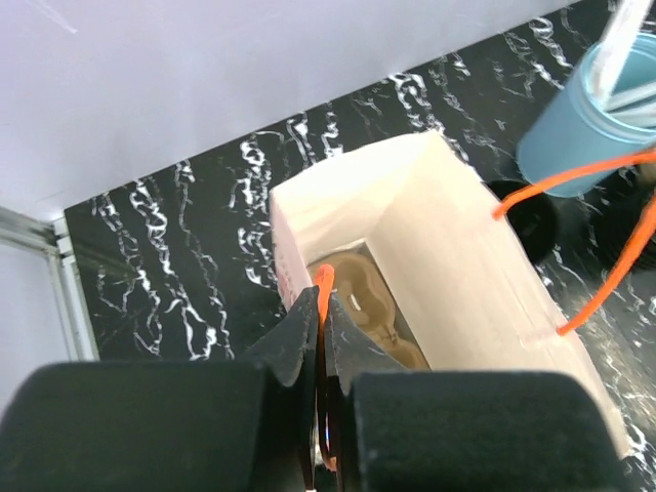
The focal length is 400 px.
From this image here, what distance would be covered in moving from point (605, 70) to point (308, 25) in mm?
300

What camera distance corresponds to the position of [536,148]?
471 mm

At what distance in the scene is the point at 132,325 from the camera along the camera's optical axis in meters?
0.50

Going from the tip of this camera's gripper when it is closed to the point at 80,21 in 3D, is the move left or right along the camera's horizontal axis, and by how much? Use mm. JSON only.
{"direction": "left", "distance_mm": 200}

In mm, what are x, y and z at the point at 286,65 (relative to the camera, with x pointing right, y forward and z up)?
(-50, 462, 214)

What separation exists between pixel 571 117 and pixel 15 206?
2.142 ft

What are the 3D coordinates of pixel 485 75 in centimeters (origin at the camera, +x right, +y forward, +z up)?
(21.8, 55.4, 24.4)

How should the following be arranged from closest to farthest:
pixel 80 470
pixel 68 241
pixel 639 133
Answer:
pixel 80 470
pixel 639 133
pixel 68 241

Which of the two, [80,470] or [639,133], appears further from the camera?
[639,133]

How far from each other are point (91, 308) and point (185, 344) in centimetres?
13.5

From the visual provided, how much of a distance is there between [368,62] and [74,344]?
526 mm

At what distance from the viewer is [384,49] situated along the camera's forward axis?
1.662ft

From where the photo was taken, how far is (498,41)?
1.860 ft

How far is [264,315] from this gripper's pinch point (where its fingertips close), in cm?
35.5

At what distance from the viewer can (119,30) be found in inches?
13.44

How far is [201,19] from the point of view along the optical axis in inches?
14.32

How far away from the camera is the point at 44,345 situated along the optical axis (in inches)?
19.36

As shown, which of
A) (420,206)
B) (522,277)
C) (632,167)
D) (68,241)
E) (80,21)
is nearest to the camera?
(522,277)

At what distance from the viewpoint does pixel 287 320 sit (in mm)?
108

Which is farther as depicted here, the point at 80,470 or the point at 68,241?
the point at 68,241

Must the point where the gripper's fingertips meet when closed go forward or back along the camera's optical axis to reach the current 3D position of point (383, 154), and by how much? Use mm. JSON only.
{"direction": "forward", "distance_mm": 111}

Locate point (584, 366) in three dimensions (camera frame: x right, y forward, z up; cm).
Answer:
(14.9, 23.1, -6.8)

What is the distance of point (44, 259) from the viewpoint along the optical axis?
0.54 metres

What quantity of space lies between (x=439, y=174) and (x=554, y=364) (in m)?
0.14

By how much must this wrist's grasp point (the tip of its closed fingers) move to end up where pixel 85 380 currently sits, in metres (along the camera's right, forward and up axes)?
(-0.019, -0.116, 0.008)

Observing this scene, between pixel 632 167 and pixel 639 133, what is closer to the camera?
pixel 639 133

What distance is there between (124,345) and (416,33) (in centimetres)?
53.7
